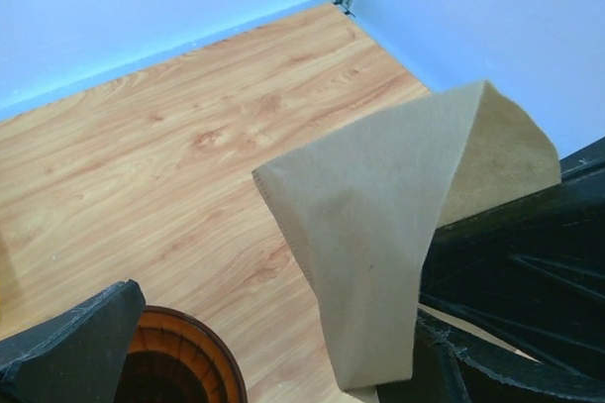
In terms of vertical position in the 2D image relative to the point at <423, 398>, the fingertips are further up.
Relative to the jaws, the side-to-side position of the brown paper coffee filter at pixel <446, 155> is 0.045 m to the right.
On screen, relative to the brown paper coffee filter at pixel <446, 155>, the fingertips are lower.
